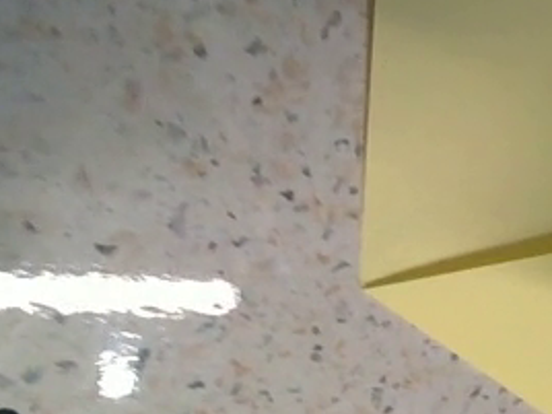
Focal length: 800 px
From where the picture was taken, point (262, 349) is about 0.15 meters away.
Checking point (9, 217) against point (217, 299), the farther from the camera turns out to be point (217, 299).
The distance between the camera and point (277, 200) comes out to 0.14 meters.
From the viewpoint of this photo, point (64, 42) is 0.11 meters away.
The distance between the camera and point (79, 180) comes out to 0.12 meters.
Going straight from point (64, 42) to point (79, 180) covers 0.02 meters.
